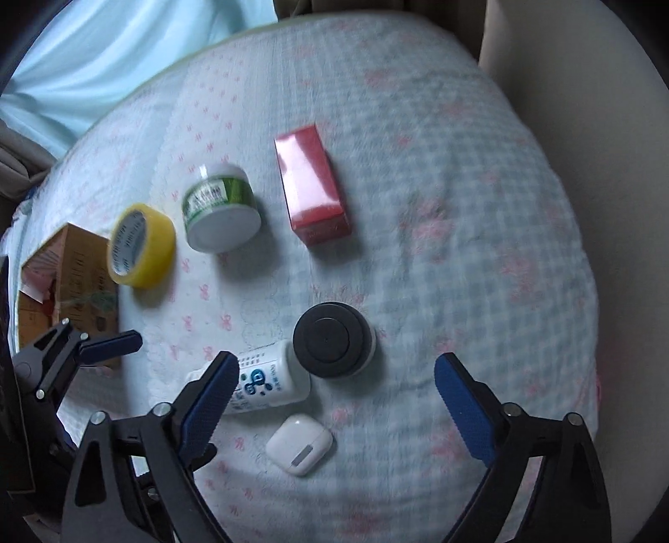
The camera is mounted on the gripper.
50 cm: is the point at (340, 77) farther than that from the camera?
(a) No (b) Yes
a
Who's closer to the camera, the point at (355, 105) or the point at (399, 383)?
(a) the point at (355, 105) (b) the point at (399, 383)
b
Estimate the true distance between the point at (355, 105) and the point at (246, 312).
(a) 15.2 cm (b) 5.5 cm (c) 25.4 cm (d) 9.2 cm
c
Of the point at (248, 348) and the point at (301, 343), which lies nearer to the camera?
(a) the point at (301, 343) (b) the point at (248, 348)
a
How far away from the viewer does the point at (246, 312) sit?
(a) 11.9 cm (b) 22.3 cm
b
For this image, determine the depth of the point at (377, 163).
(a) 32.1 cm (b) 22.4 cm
b
